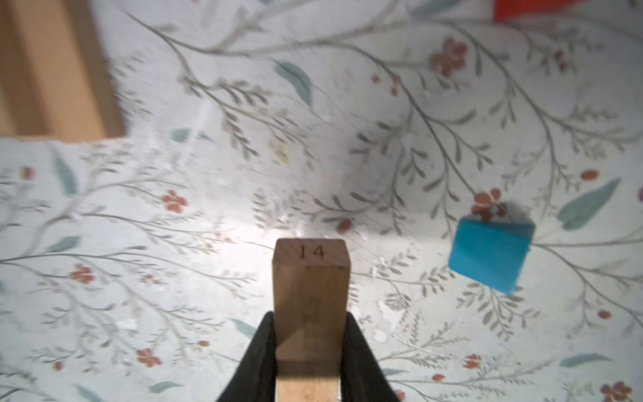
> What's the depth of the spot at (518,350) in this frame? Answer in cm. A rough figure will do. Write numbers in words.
fifteen centimetres
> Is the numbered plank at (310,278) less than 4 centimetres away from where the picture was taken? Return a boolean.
false
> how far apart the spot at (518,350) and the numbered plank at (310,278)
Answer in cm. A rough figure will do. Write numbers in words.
seventeen centimetres
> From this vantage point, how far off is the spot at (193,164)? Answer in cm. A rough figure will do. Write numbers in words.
thirteen centimetres
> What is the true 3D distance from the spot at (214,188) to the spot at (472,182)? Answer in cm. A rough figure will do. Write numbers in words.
fourteen centimetres
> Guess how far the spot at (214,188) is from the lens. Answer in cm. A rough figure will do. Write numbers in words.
thirteen centimetres
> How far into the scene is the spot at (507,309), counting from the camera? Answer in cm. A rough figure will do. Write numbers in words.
fourteen centimetres
